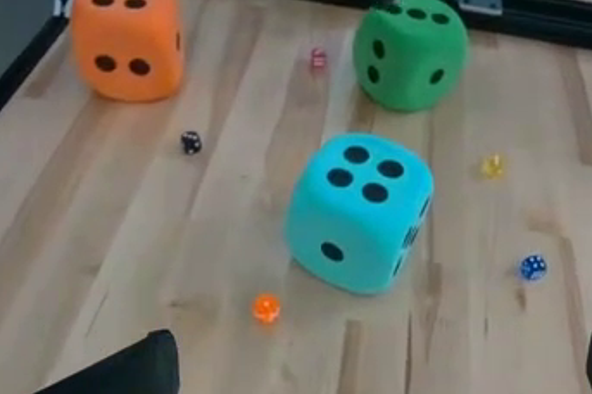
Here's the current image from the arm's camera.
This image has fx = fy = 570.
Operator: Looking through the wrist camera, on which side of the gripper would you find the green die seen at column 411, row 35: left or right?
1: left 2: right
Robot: 2
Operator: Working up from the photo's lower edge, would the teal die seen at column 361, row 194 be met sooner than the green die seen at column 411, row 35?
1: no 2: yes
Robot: 2
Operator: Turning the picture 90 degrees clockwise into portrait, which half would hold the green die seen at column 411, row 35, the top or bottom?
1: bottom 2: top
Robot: 1
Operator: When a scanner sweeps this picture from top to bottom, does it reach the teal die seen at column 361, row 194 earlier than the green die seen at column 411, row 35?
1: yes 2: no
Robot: 2
